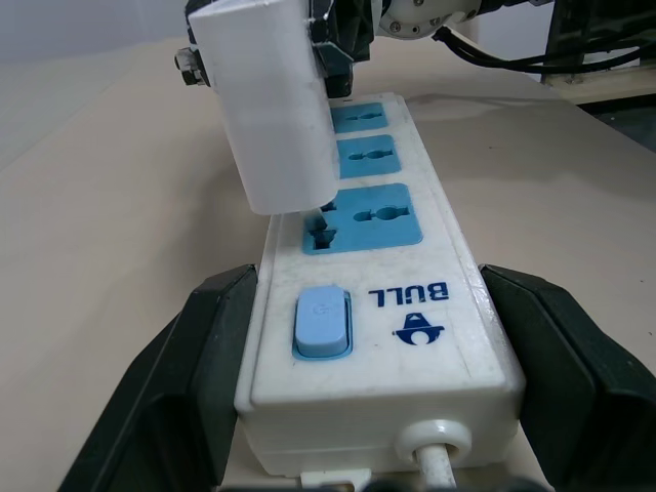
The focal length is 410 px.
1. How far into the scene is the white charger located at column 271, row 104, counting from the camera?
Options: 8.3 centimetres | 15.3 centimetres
8.3 centimetres
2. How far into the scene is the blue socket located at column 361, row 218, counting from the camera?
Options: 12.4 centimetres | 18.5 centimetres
12.4 centimetres
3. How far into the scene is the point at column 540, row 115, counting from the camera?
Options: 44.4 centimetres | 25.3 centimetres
25.3 centimetres
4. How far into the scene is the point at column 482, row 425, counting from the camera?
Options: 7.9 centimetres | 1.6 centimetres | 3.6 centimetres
7.9 centimetres
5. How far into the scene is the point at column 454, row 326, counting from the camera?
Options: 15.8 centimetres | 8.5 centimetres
8.5 centimetres
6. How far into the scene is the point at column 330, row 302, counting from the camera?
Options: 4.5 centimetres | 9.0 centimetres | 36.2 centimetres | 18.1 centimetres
9.0 centimetres
